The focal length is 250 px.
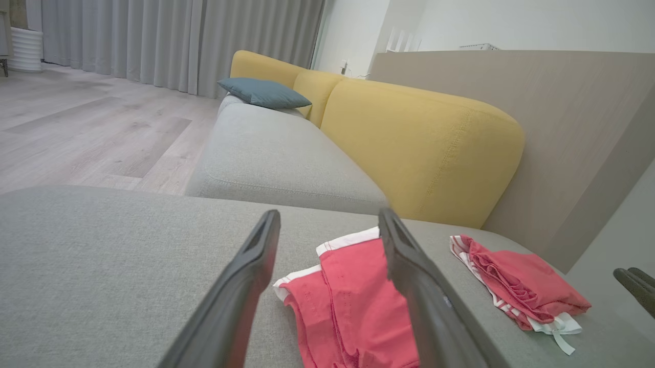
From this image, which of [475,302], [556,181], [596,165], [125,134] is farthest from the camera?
[125,134]

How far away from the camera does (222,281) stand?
7.1 centimetres

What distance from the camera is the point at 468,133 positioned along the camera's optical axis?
0.649m

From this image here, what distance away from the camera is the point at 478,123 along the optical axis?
64.8 centimetres

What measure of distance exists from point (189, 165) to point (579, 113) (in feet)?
5.189

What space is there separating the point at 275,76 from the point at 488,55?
2.166 m

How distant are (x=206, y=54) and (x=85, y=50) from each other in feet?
4.378

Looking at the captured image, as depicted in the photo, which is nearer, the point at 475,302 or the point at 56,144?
the point at 475,302

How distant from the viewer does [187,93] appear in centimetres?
313.1

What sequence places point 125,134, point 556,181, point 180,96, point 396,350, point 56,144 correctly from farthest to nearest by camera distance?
point 180,96
point 125,134
point 56,144
point 556,181
point 396,350

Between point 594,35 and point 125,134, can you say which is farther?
point 125,134

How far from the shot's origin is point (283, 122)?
122.8 cm

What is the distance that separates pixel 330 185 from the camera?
0.694 meters

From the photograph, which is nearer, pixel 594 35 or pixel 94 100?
pixel 594 35

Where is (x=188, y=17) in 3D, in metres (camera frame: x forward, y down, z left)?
(2.863, -2.109, 1.641)

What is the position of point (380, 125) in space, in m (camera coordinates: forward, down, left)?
(0.966, -0.269, -0.206)

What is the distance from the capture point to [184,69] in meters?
3.086

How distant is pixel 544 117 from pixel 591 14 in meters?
0.487

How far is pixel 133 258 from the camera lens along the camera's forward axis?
0.852 ft

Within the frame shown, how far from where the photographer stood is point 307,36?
10.863ft

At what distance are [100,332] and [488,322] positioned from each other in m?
0.412

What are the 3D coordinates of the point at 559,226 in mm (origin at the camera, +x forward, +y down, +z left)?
(648, 86, -624)

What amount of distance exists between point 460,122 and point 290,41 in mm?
3329
